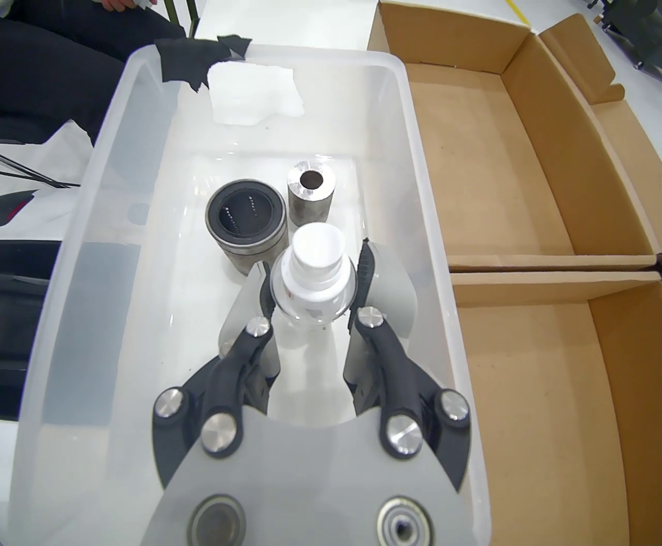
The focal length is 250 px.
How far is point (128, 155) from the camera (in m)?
0.154
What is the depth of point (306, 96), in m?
0.200
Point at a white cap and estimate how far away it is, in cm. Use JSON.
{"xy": [315, 274], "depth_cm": 9.0}
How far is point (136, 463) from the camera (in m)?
0.163
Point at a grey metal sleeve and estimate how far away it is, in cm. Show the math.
Pixel: (310, 193)
Endpoints: (288, 194), (333, 192)
Size in pixels = √((333 - 288)² + (194 - 192)²) = 45 px
True size ≈ 3.5 cm
Distance from the camera = focal length × true size / size in pixels = 250 × 3.5 / 45 = 19.4 cm
